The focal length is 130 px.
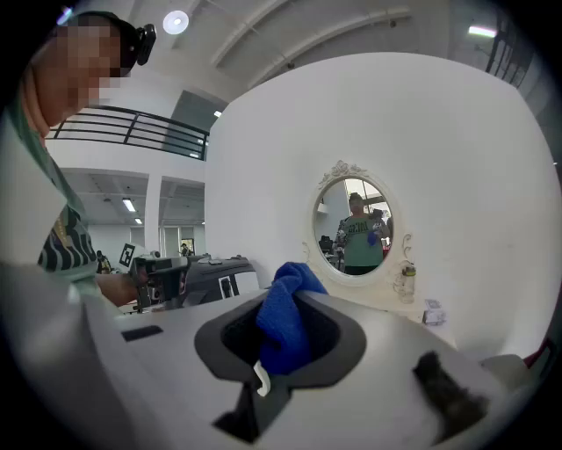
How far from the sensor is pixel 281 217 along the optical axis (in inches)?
40.22

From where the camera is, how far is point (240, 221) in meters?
1.394

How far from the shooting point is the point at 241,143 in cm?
144.0

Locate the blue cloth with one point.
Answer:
[286, 326]

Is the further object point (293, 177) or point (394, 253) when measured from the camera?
point (293, 177)

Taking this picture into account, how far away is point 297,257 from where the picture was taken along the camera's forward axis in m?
0.924

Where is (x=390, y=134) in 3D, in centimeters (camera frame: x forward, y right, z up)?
(53.3, 59.5, 49.5)

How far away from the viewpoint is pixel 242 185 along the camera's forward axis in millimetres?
1374

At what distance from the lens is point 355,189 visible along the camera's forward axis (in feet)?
2.262

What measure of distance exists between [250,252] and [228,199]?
2.451ft

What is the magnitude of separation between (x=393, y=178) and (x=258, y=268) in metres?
1.213

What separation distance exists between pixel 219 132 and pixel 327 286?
2761 millimetres

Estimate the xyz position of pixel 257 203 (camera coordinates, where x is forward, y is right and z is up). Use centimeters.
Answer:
(120.4, -23.0, 19.1)

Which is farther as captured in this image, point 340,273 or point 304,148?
point 304,148

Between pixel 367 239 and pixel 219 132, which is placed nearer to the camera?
pixel 367 239

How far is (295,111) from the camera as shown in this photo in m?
0.938

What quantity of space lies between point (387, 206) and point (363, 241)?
223 mm

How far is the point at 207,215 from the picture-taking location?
2.050 meters
